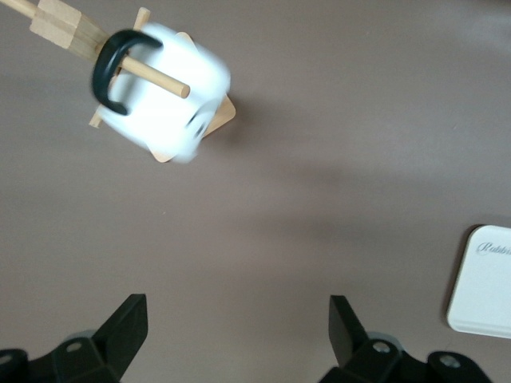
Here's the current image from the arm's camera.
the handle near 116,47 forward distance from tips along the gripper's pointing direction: 62 mm
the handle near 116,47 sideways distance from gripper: 88 mm to the left
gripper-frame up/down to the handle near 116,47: 159 mm up
